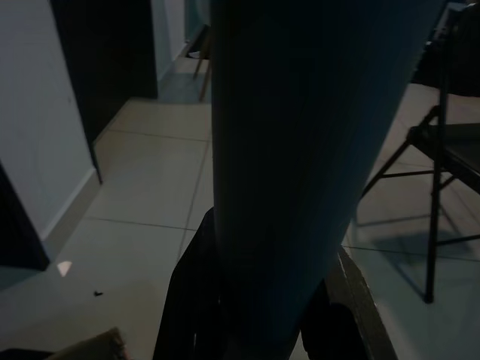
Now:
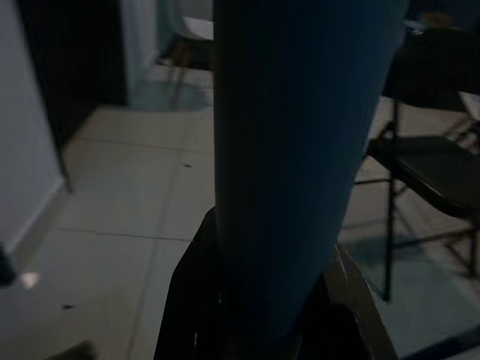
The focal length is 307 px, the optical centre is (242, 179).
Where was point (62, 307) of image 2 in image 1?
[93, 294]
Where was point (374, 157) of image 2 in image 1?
[416, 146]
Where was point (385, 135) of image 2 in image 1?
[430, 121]
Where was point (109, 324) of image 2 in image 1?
[137, 314]
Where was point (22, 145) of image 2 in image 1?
[55, 134]
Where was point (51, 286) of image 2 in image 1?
[82, 274]
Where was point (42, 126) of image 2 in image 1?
[73, 115]
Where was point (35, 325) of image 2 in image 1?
[67, 311]
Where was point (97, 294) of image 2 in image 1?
[126, 283]
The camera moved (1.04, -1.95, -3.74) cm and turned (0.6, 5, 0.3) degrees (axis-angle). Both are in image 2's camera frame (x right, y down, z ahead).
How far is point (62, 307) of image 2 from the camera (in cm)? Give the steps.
In image 1: (93, 294)
Lens distortion: small
With the camera's turn undone = (93, 294) rotated by (-0.6, -5, -0.3) degrees = (58, 304)
Disparity in x = 58 - 62 = -4 px, too small to triangulate
Estimated depth: about 80.6 cm
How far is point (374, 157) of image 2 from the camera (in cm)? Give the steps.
In image 1: (416, 146)
Lens distortion: small
With the camera's turn undone = (416, 146) rotated by (-0.6, -5, -0.3) degrees = (382, 150)
Disparity in x = 382 - 374 = 8 px, too small to triangulate
Estimated depth: about 98.3 cm
